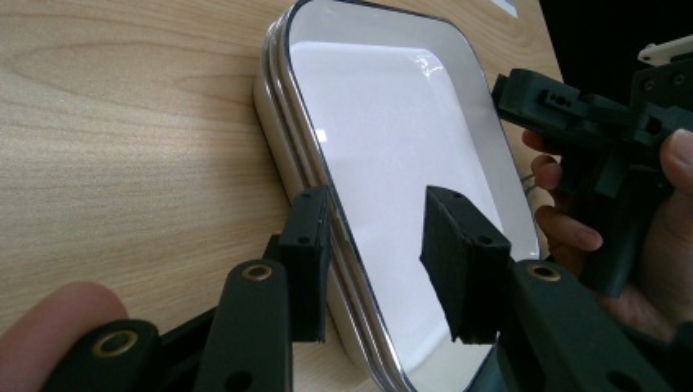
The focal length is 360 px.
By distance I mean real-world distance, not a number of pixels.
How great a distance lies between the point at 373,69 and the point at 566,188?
5.82 inches

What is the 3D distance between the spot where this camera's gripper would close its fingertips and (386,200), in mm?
52

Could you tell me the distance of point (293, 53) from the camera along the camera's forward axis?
13.7 cm

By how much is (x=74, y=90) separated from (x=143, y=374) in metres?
0.08

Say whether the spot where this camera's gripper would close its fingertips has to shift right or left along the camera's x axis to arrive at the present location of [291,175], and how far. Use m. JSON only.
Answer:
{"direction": "left", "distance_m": 0.029}

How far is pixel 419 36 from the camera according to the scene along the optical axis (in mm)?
193

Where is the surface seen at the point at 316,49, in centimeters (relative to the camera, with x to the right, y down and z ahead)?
(-1.3, -6.2, 14.9)

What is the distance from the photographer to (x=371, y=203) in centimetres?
15.7

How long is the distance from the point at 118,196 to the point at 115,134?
17 mm

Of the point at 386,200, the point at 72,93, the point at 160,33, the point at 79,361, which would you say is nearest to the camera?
the point at 79,361

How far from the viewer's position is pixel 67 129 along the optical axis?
8.9 centimetres

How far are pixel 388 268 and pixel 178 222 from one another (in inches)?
3.50

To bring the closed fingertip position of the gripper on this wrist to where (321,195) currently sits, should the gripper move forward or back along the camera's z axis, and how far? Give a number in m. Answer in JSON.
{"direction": "back", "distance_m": 0.021}

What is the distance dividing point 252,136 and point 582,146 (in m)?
0.19

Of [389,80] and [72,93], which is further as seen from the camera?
[389,80]

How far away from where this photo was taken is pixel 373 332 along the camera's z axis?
100mm

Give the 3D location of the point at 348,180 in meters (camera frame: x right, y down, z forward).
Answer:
(0.001, -0.006, 0.146)

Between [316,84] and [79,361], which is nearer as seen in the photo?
[79,361]

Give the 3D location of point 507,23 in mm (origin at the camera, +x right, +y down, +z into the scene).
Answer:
(180, -194, 395)

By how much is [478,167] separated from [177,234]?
0.584 feet

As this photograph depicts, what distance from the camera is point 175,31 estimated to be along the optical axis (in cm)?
11.5

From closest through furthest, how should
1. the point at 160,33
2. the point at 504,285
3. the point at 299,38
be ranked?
the point at 504,285 → the point at 160,33 → the point at 299,38

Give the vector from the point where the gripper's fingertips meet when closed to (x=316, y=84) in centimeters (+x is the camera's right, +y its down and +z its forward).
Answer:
(-2.2, -5.3, 2.9)

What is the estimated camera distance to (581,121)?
0.19 meters

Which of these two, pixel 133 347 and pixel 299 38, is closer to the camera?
pixel 133 347

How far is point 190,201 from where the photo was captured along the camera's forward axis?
0.11 meters

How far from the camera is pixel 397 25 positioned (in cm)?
17.7
